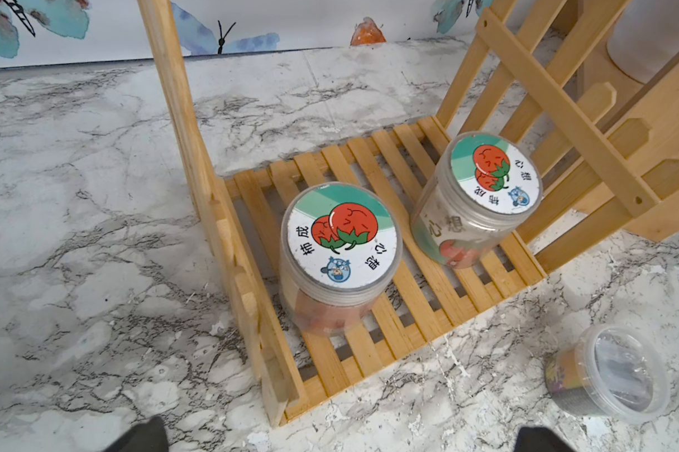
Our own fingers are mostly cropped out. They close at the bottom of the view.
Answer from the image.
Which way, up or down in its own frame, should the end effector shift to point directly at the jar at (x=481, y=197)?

down

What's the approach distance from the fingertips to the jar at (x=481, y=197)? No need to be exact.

20 cm

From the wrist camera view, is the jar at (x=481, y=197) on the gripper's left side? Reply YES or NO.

NO

